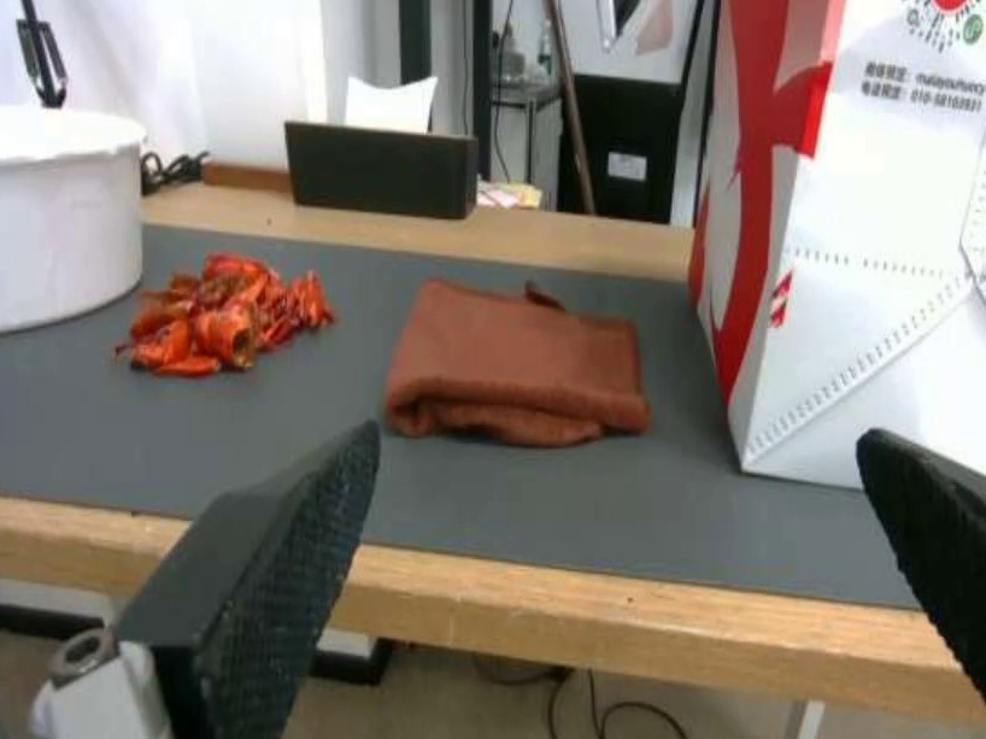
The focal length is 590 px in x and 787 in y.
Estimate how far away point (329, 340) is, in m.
0.454
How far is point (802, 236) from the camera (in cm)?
29.9
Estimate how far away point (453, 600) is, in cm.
26.0
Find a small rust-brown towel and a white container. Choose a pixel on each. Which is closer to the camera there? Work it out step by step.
Small rust-brown towel: pixel (518, 370), depth ≈ 38.1 cm
White container: pixel (65, 244), depth ≈ 43.4 cm
Comparison: 38.1 < 43.4
Closer: small rust-brown towel
